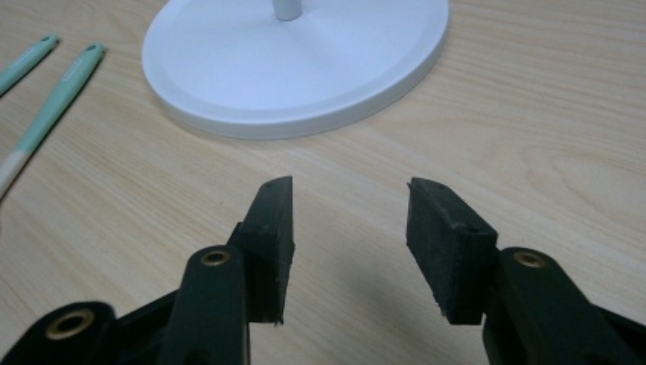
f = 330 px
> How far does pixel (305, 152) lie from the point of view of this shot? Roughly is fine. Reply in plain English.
The camera is separated from pixel (305, 152) by 17 centimeters.
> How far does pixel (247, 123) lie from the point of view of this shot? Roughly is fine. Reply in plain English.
The camera is separated from pixel (247, 123) by 17 centimeters.
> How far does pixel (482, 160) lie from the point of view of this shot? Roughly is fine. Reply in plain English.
The camera is separated from pixel (482, 160) by 16 centimeters.
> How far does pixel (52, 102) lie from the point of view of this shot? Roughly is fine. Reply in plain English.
The camera is separated from pixel (52, 102) by 21 centimeters.
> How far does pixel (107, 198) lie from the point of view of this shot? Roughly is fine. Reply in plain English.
The camera is separated from pixel (107, 198) by 17 centimeters.
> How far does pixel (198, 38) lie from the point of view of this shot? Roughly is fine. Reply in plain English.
The camera is separated from pixel (198, 38) by 23 centimeters.
